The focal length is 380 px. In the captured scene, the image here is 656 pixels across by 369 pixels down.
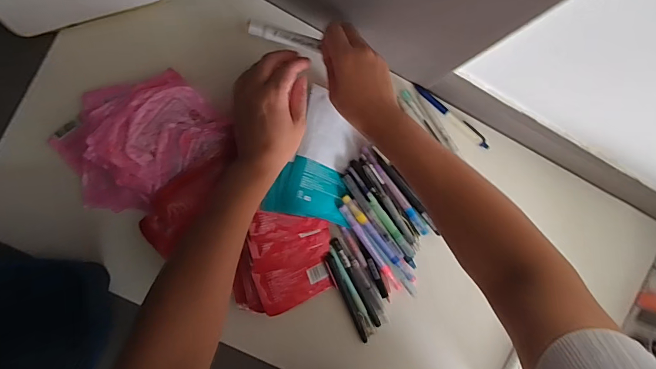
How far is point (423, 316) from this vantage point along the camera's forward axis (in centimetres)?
57.4

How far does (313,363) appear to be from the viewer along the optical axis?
2.064 feet

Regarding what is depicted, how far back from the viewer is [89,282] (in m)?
0.486

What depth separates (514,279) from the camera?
347 mm

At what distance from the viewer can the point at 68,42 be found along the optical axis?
1.629ft

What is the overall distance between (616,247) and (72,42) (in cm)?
84.2

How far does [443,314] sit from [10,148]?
2.098 ft

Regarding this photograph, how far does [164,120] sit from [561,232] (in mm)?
610

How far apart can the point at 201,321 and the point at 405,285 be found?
0.973 feet

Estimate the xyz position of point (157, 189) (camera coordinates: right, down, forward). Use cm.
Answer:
(-21.5, 0.6, 47.5)

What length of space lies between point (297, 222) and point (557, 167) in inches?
16.15

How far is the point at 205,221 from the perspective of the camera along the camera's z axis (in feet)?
1.258

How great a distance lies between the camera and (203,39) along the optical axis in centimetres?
54.9

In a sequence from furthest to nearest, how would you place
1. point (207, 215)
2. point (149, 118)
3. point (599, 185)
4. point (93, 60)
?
point (599, 185) > point (93, 60) > point (149, 118) > point (207, 215)

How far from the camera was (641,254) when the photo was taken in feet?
1.924

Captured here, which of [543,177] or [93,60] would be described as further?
[543,177]

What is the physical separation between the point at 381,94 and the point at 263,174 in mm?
155

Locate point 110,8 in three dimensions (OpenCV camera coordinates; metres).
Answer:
(-0.281, -0.227, 0.488)

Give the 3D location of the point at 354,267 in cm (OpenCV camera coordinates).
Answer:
(3.7, 11.8, 53.5)

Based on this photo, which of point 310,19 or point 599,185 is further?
point 599,185

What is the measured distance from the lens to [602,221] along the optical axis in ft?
1.932

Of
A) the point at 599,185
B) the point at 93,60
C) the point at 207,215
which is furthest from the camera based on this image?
the point at 599,185

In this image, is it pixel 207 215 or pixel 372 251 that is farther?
pixel 372 251
